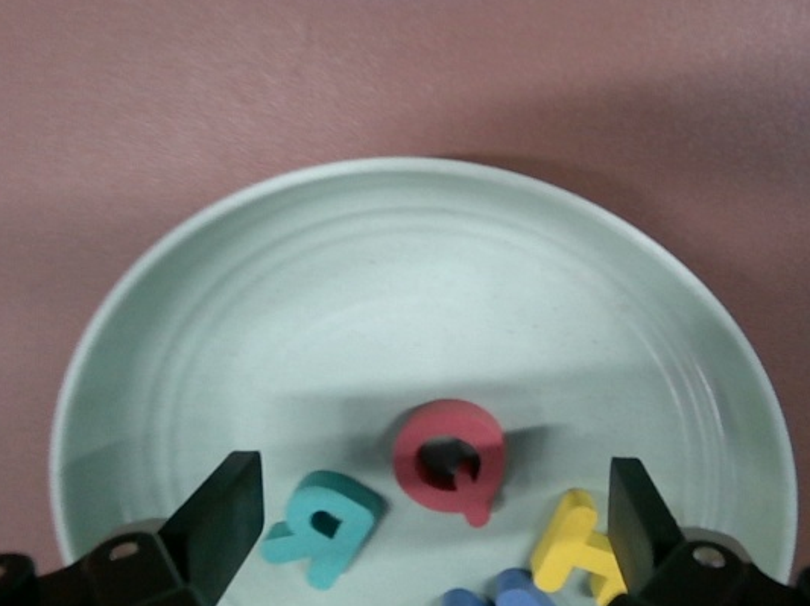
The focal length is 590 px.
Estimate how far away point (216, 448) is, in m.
0.18
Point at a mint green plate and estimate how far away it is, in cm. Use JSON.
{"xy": [339, 295], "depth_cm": 16.7}
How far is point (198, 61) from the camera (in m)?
0.16
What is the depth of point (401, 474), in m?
0.17
